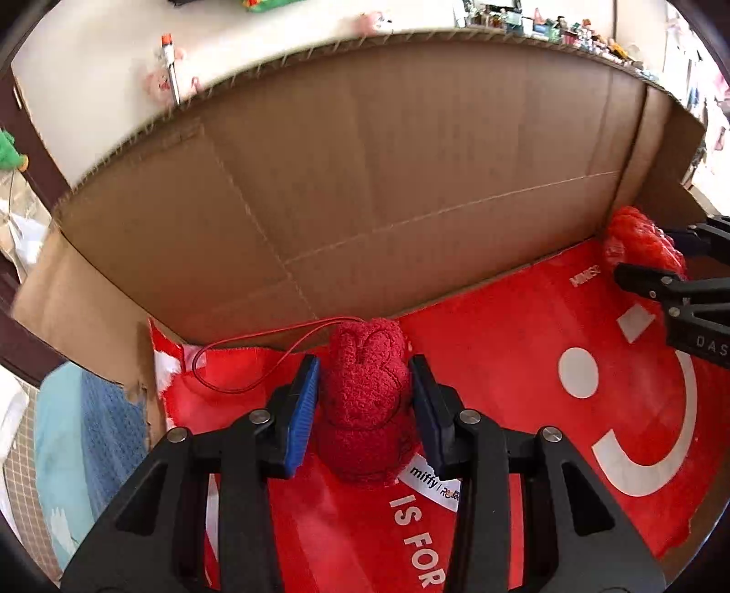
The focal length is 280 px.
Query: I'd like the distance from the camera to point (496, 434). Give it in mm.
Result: roughly 65 mm
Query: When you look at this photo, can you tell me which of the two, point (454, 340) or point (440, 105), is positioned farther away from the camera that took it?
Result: point (454, 340)
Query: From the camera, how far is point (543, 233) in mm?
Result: roughly 138 mm
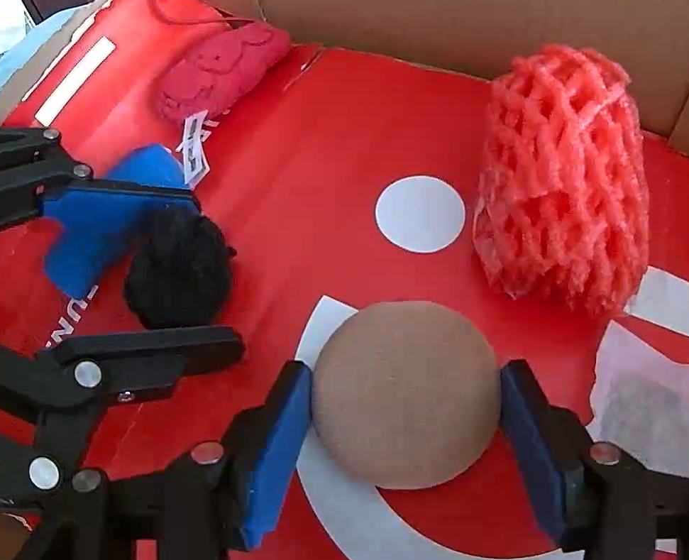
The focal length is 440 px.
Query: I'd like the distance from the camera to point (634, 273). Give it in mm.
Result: roughly 95 mm
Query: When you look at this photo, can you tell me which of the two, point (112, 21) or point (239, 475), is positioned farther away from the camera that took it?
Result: point (112, 21)
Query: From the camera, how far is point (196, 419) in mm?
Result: roughly 133 mm
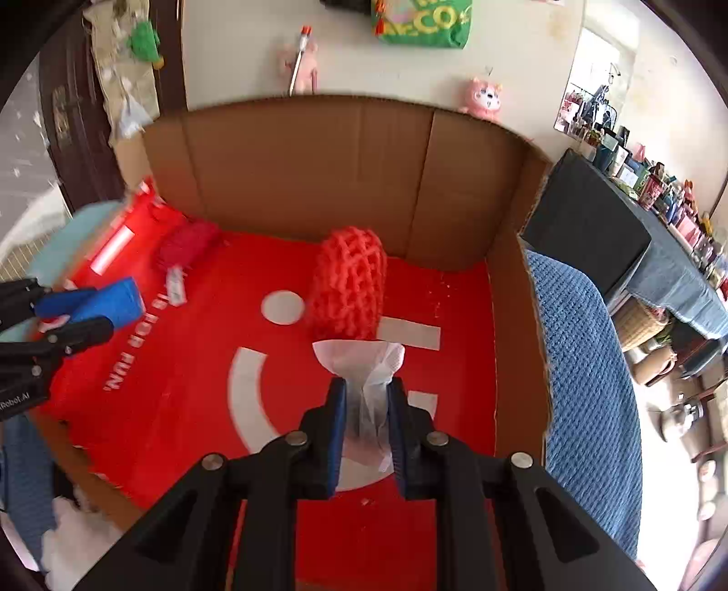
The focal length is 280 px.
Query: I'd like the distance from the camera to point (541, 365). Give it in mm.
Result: roughly 106 mm
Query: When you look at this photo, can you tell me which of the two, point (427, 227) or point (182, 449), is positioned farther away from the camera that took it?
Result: point (427, 227)
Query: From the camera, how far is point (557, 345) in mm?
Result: roughly 208 mm
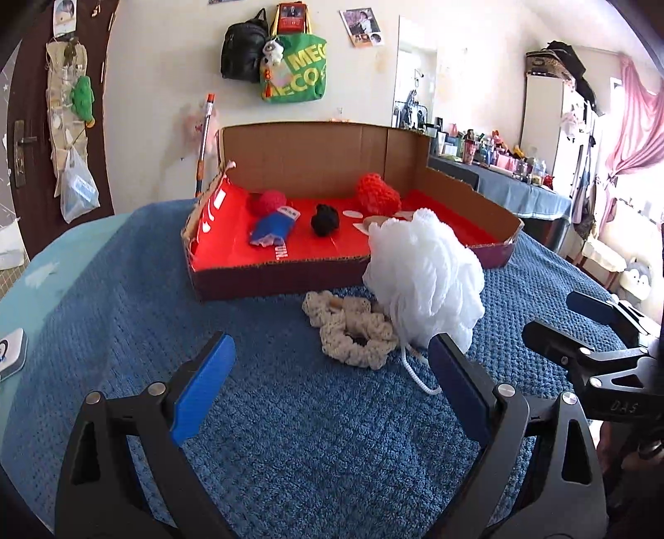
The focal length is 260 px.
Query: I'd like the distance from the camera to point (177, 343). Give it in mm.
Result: roughly 159 mm
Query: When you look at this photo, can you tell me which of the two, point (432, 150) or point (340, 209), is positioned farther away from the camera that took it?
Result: point (432, 150)
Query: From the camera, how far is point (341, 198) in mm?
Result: roughly 454 mm
